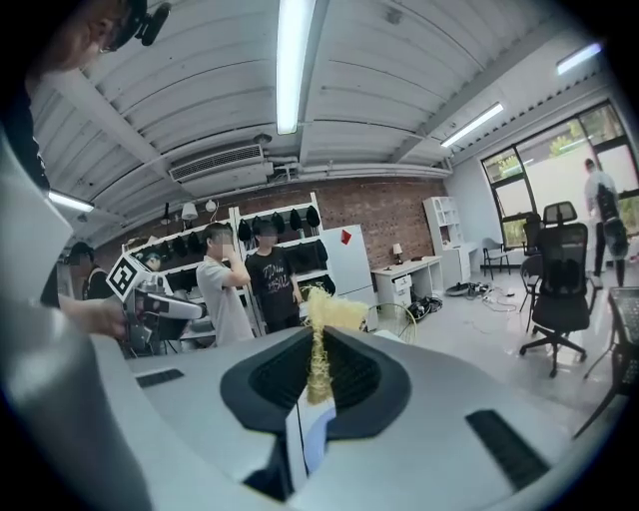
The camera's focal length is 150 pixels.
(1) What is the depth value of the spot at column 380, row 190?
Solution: Maybe 9.2 feet.
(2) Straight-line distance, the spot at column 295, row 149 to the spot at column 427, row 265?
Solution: About 9.5 feet.
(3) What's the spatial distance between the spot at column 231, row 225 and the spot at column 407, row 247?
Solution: The distance is about 10.3 feet.
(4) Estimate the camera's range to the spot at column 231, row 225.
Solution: Depth: 5.3 feet.
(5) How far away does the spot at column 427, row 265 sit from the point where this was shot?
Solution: I'd say 7.3 feet.
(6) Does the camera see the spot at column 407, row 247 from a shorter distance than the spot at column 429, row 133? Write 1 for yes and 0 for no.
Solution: 0
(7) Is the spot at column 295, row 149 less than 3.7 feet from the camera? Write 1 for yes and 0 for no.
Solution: 0
